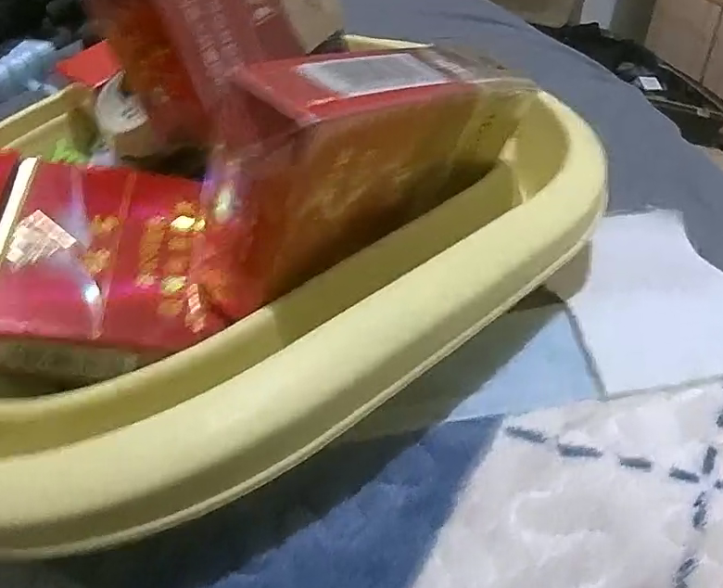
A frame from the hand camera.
Taking depth into account, point x=31, y=286 and point x=181, y=554 are 0.08 m apart.
Taking depth into account, point x=154, y=499 and point x=181, y=185 are 0.11 m apart.
Taking depth into account, point x=164, y=579 and point x=113, y=123 are 0.18 m apart.
The z-distance from the camera to point x=447, y=119 is 0.15 m.
In this image, the depth of point x=154, y=499 is roughly 0.10 m.
